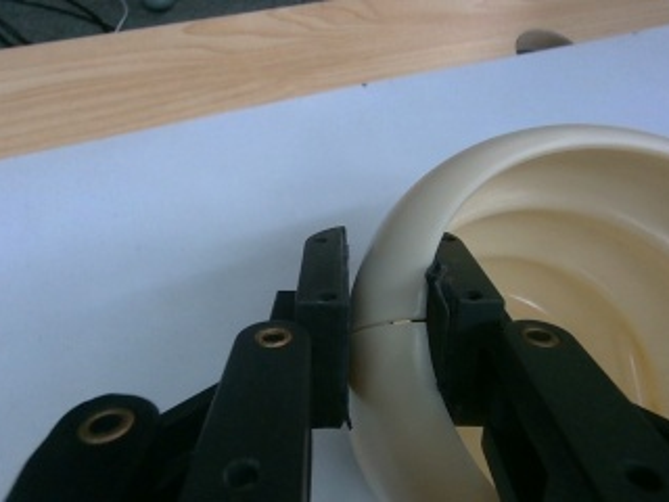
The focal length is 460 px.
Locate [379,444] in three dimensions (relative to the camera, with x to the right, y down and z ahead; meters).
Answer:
(0.008, 0.034, 0.080)

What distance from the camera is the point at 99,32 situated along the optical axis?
3.690ft

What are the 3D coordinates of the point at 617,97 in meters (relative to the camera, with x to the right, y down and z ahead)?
(0.171, -0.093, 0.272)

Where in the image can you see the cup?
[573, 229]

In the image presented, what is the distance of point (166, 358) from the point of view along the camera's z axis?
0.177 meters

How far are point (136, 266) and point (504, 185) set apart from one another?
0.487 ft

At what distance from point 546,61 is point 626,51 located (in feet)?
0.201

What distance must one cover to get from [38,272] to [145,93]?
0.409 feet

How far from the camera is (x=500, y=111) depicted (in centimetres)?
25.5

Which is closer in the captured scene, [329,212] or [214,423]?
[214,423]

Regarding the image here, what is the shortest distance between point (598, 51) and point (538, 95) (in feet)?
0.223

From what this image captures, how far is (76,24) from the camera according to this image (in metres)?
1.128

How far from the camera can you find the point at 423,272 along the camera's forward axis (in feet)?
0.313

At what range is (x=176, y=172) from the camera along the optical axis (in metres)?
0.215

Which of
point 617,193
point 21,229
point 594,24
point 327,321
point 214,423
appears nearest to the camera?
point 214,423

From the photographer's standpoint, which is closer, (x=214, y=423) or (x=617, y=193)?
(x=214, y=423)

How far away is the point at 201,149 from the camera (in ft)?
0.729

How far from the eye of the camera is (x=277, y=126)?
233 millimetres
